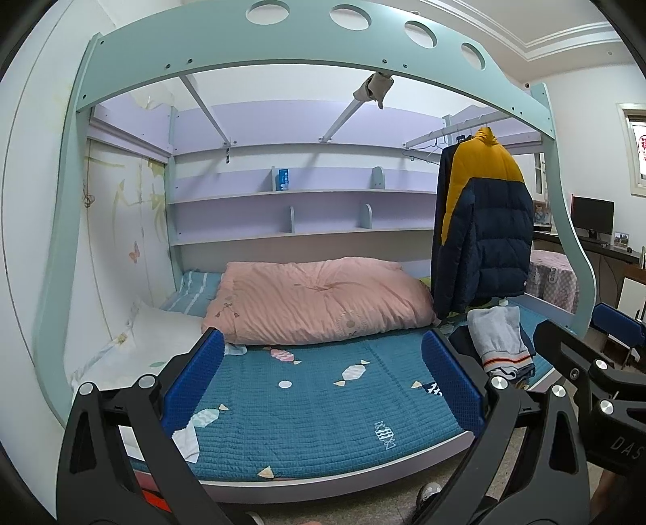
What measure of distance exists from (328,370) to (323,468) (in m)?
0.385

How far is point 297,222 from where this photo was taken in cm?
141.8

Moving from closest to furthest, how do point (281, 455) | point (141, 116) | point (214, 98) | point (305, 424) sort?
point (281, 455), point (305, 424), point (141, 116), point (214, 98)

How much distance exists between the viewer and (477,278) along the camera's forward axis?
89.4 cm

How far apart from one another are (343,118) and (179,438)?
1269 millimetres

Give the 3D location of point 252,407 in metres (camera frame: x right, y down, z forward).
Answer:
(-0.202, 0.417, 0.604)

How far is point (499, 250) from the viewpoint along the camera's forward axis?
871 mm

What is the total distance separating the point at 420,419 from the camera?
528mm

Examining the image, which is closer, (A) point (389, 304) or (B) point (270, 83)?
(A) point (389, 304)

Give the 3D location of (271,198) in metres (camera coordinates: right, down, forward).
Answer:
(-0.291, -0.356, 1.361)

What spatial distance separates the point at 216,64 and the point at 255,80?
3.212 feet

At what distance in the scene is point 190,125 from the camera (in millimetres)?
1157

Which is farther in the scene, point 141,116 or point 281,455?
point 141,116

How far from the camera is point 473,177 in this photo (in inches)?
30.25

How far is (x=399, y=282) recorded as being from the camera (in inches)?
40.84

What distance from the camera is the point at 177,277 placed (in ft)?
4.305

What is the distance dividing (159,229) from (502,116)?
1694mm
